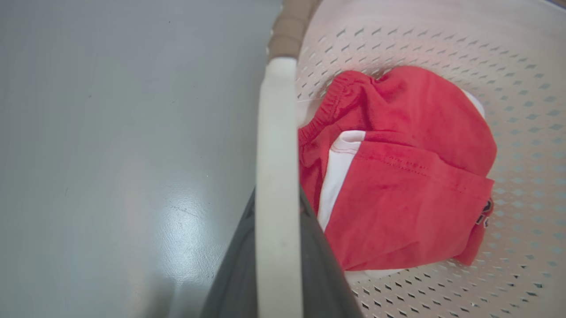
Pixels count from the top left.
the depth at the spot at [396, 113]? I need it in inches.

around 7.4 in

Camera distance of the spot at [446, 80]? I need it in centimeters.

around 20.7 cm

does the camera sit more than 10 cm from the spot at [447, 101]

yes

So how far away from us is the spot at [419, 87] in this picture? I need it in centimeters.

around 19.9 cm

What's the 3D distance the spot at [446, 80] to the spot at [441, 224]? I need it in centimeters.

around 14.0 cm

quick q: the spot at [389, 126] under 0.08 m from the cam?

no

